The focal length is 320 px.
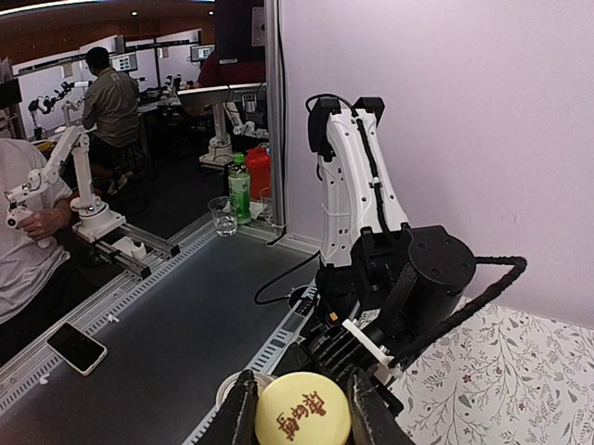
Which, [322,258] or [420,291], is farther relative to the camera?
[322,258]

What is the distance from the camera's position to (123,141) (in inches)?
89.84

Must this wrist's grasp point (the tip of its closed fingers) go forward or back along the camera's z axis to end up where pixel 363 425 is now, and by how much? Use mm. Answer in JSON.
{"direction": "back", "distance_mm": 28}

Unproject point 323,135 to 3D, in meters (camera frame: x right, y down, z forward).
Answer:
(0.036, -0.122, 0.442)

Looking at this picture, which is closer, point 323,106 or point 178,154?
point 323,106

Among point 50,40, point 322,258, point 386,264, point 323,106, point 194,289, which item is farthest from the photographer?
point 50,40

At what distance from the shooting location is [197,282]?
73.4 centimetres

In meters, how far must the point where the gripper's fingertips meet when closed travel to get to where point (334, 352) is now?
0.075

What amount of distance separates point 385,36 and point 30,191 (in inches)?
39.23

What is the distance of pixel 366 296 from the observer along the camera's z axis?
0.303 m

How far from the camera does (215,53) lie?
754mm

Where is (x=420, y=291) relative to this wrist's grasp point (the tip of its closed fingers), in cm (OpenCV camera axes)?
(8.9, 0.0, 12.4)

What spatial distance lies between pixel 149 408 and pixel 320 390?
1.714 feet

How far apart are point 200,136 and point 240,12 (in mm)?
3287

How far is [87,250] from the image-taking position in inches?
34.07

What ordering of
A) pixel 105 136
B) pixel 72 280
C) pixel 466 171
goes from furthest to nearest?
pixel 105 136
pixel 72 280
pixel 466 171

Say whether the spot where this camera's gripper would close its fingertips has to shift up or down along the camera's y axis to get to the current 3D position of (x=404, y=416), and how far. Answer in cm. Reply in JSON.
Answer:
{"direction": "down", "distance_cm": 27.1}

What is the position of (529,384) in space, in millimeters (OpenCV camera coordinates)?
(448, 316, 441)

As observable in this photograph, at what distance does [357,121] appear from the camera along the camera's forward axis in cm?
38.8

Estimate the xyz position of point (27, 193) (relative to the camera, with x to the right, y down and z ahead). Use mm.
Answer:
(-766, -78, 666)

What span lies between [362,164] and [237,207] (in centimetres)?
62.8

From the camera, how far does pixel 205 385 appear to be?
49.4 centimetres

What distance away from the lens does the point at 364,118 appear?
392 millimetres

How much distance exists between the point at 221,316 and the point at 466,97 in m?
0.679

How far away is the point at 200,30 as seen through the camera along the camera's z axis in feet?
11.433

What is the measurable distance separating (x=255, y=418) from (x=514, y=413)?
0.583m
